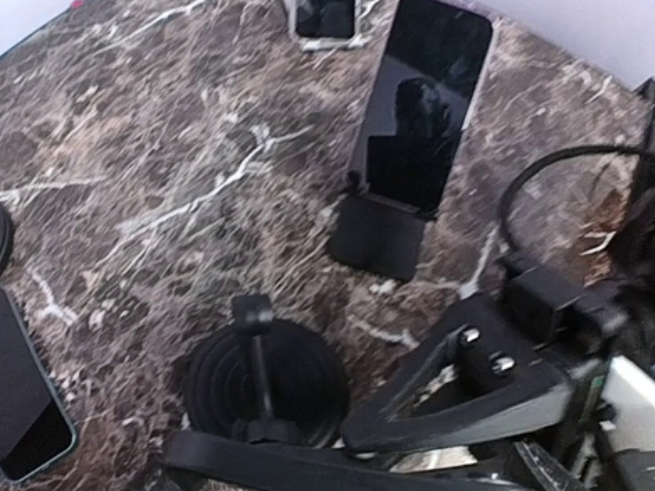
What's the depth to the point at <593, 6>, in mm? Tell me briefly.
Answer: Relative to the camera, the point at <593, 6> sits at a depth of 545 millimetres.
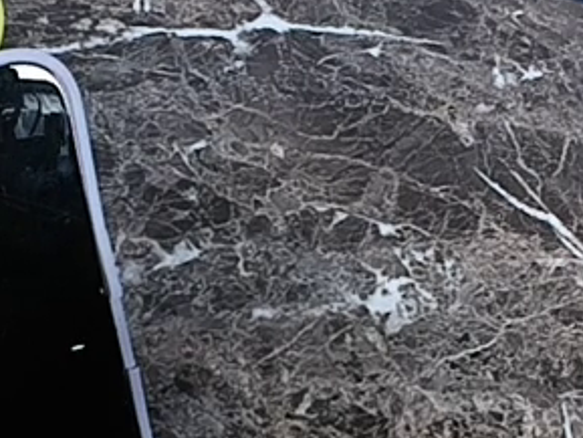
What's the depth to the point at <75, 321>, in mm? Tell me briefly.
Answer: Relative to the camera, the point at <75, 321> sits at a depth of 168 millimetres.
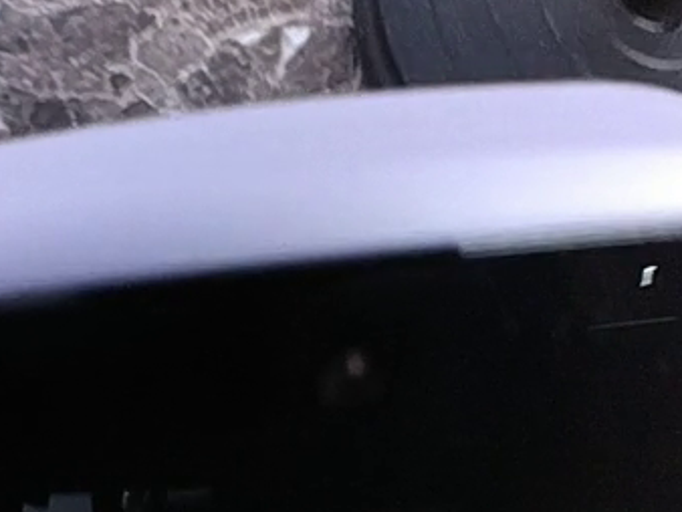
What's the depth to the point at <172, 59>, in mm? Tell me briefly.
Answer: Relative to the camera, the point at <172, 59> sits at a depth of 136 millimetres.
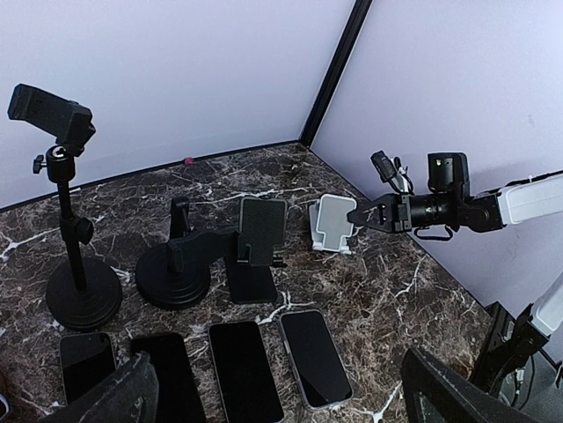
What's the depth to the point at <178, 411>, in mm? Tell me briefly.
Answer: Relative to the camera, the point at <178, 411> sits at a depth of 281 millimetres.
